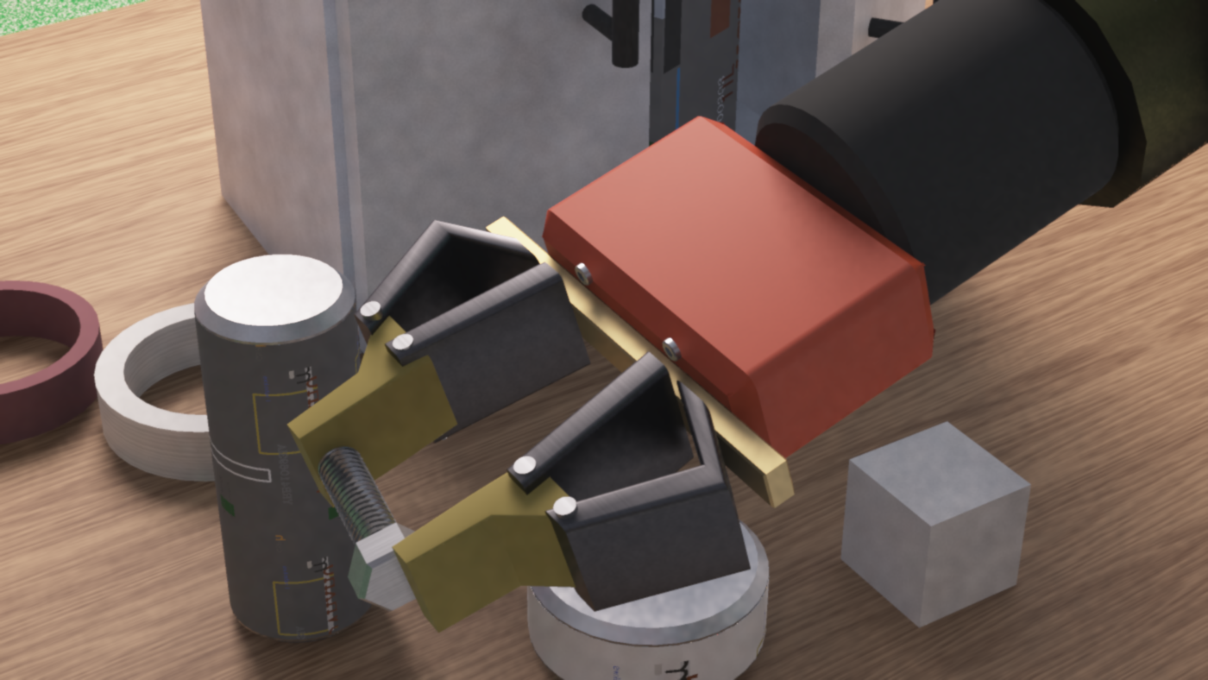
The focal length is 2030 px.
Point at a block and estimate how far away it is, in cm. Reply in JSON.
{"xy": [934, 522], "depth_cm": 70.9}
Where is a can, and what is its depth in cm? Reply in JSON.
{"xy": [263, 481], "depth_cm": 68.1}
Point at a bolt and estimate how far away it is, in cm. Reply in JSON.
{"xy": [367, 529], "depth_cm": 41.6}
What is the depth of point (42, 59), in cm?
113.4
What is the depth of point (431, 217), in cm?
84.9
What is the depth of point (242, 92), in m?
0.924
